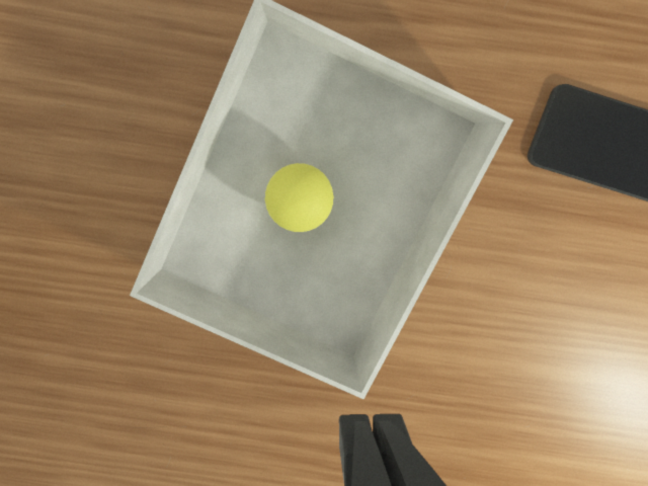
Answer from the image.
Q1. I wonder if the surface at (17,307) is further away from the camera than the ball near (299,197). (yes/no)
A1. Yes

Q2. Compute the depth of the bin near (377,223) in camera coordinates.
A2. Approximately 0.496 metres

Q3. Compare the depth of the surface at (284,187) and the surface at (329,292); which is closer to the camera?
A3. The surface at (284,187)

